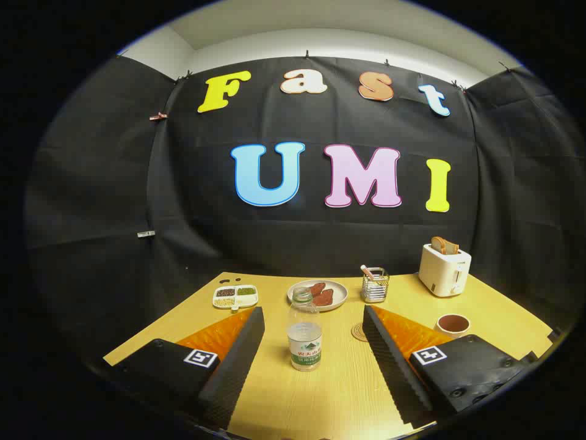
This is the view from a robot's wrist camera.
**Is the bottle at column 304, row 332 in excess of 0.18m from the lens? Answer yes or no.**
Yes.

**Any idea how far the bottle at column 304, row 332 is from the spot at pixel column 294, row 92?**
1.08m.

**For this image, determine the depth of the spot at pixel column 377, row 135.**
0.80m.

**How far back from the lens is the spot at pixel column 430, row 353?**
0.05m.

**Is it more than 0.3m from the camera to the spot at pixel column 294, row 92? Answer yes or no.**
Yes.

**I'd like the distance from the camera to the spot at pixel column 424, row 313.**
0.43m.

**I need to know if the spot at pixel column 356, row 142 is closer than 2m to the camera. Answer yes or no.**
Yes.

**What's the depth to the spot at pixel column 235, row 165?**
0.83m.

